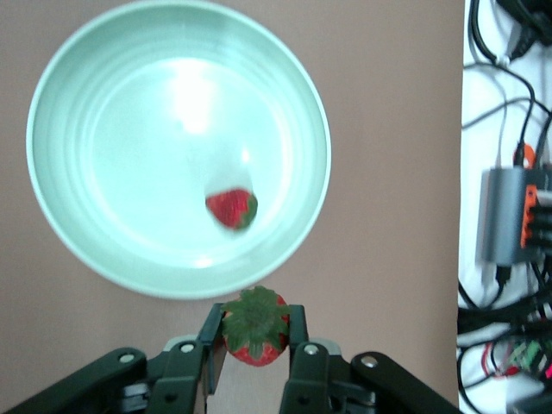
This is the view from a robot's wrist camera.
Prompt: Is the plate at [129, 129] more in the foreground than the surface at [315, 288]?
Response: Yep

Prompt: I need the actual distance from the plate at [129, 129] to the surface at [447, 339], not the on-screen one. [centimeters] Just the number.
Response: 34.3

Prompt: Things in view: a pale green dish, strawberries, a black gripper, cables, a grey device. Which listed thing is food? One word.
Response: Strawberries

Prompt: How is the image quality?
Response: The image is slightly soft, with bright glare spots on the shiny dish.

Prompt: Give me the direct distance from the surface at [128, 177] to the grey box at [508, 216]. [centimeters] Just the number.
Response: 33.5

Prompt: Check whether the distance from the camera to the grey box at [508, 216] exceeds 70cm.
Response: Nope

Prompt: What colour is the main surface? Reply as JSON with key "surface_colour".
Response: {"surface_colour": "brown"}

